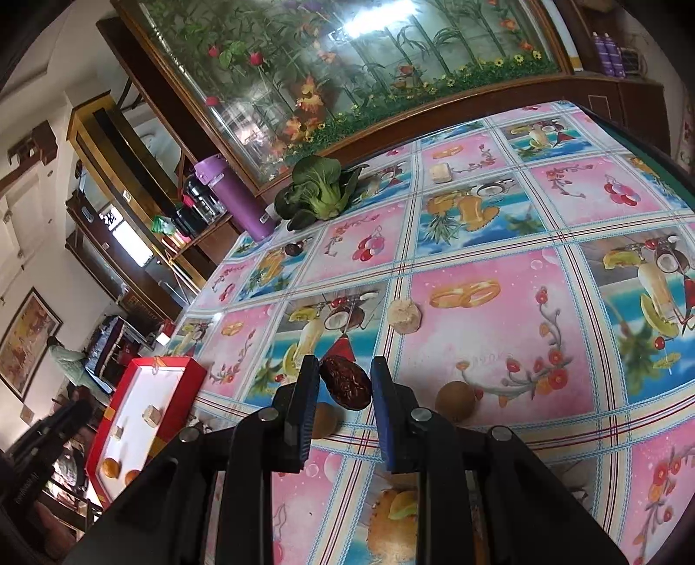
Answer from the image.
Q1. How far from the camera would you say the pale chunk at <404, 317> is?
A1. 179 mm

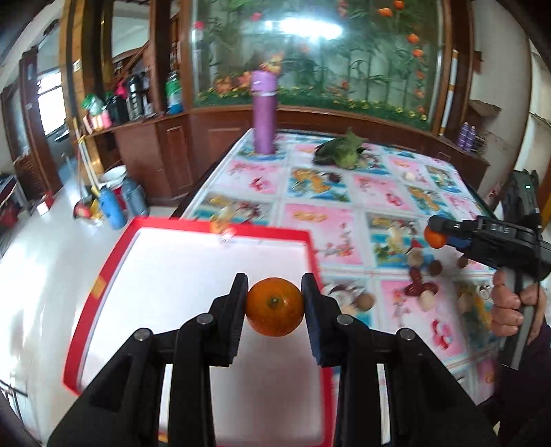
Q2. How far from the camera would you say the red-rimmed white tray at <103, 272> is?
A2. 195 mm

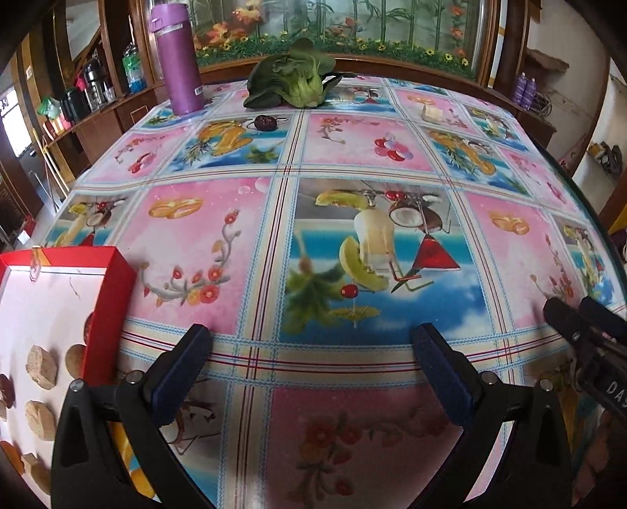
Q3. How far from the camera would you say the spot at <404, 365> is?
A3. 103 mm

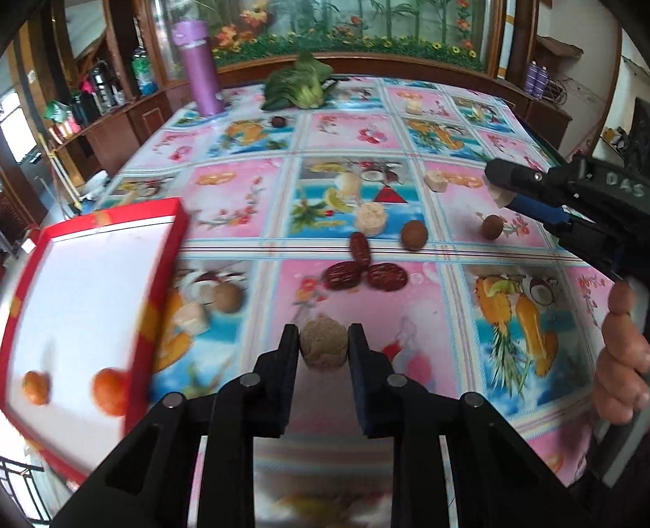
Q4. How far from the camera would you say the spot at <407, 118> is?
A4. 363 mm

